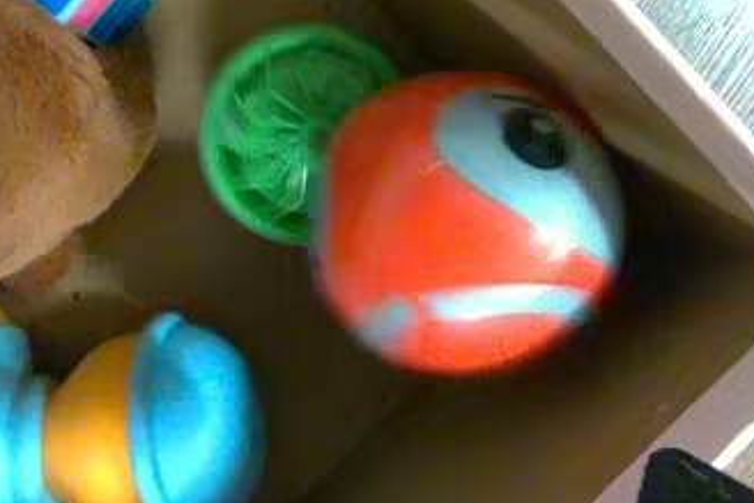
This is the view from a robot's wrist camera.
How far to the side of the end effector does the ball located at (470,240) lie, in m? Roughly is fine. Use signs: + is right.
+0.03
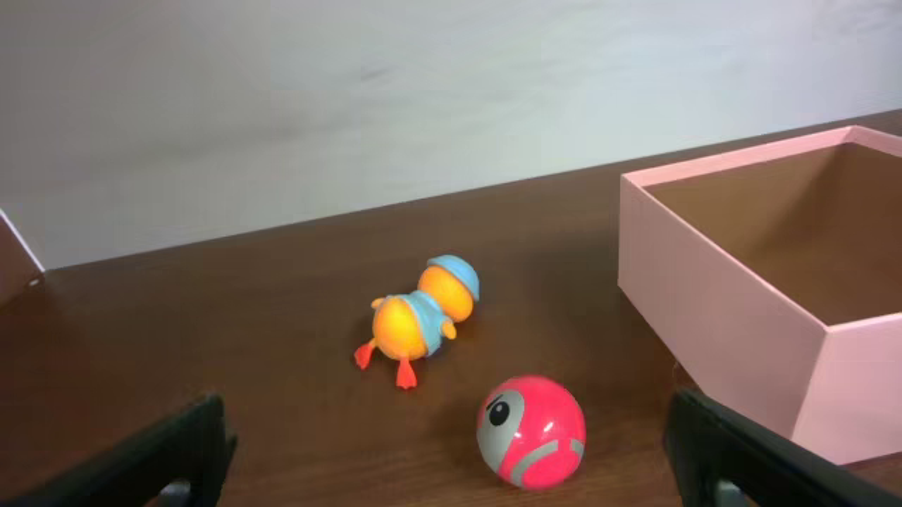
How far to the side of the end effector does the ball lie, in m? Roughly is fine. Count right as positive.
+0.04
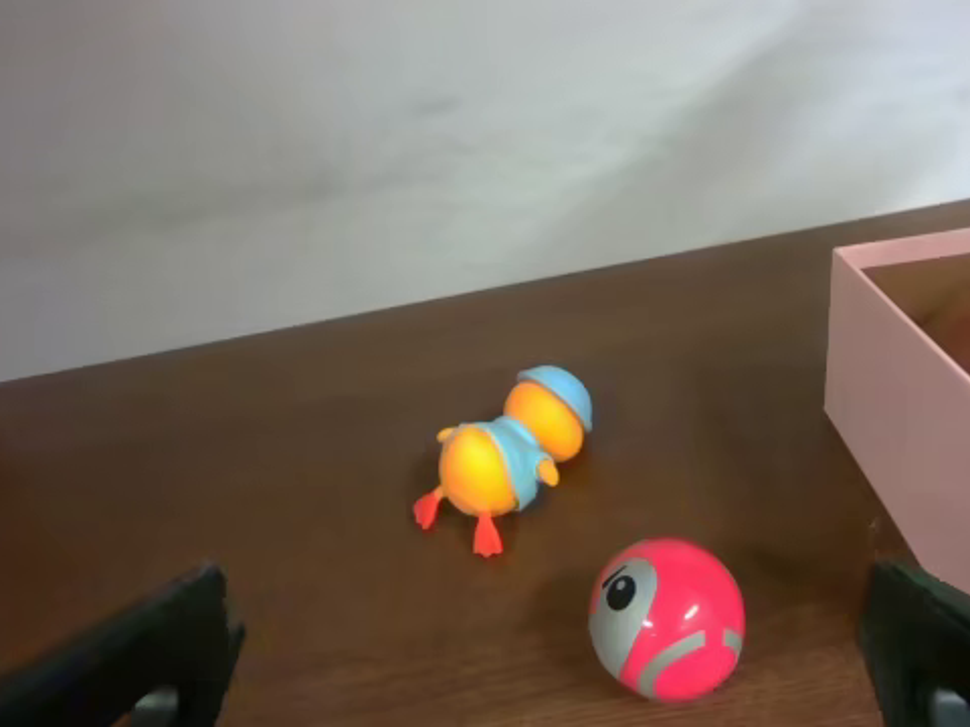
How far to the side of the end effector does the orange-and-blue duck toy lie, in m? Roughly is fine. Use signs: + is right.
-0.03
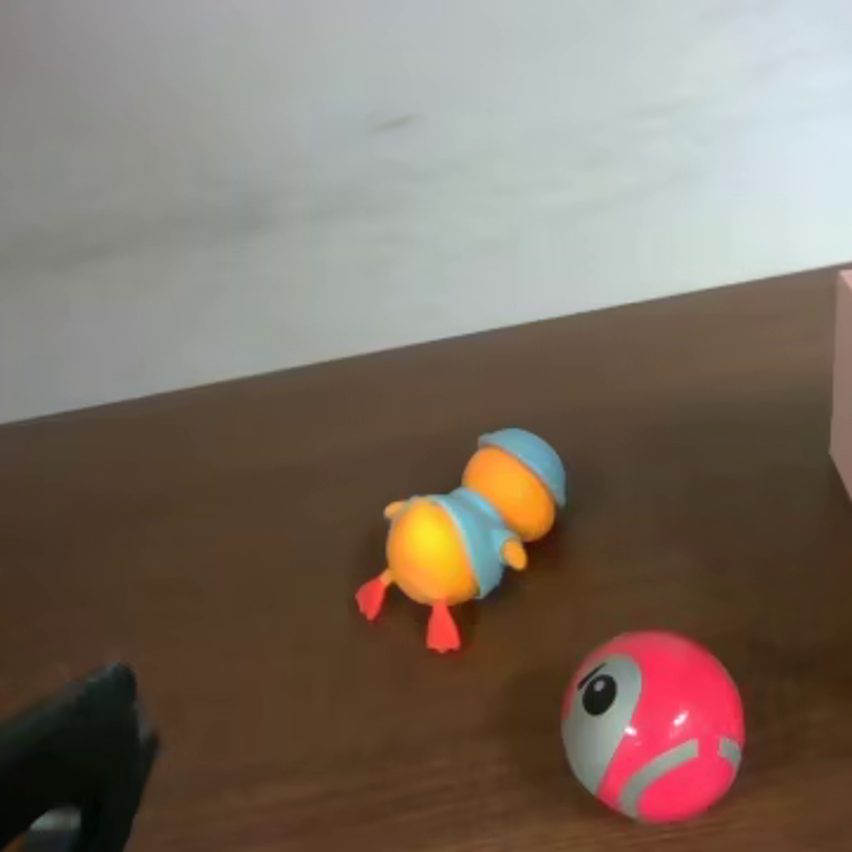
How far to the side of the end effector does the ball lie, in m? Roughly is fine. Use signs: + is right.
+0.04
